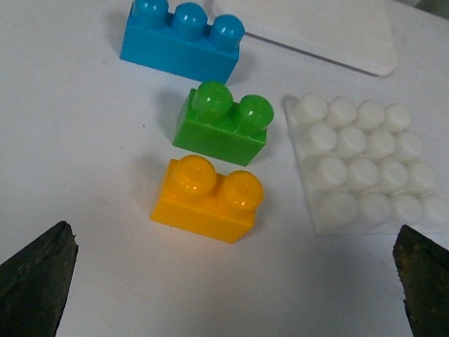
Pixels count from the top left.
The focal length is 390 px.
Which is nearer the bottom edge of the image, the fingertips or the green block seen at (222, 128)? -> The fingertips
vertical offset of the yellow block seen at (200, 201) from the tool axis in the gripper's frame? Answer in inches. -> Down: 2.9 inches
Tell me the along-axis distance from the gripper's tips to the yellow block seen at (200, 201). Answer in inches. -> Around 4.7 inches
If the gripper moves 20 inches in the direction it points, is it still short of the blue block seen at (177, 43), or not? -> No
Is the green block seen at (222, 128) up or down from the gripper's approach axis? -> Down
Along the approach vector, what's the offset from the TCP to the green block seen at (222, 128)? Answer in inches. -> Around 7.0 inches
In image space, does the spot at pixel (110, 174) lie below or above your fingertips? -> Above
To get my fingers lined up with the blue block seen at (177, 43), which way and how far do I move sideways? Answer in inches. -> Left: 0.9 inches
